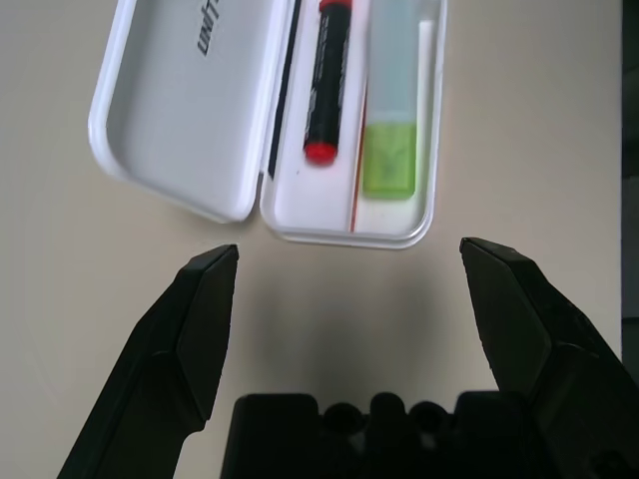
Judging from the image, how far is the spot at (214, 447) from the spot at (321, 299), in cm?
8.6
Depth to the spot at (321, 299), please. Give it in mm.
195
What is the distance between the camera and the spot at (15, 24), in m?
0.276
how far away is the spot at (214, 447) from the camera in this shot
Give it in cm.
18.5
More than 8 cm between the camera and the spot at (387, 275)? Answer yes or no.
Yes
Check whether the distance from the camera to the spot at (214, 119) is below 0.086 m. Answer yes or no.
No
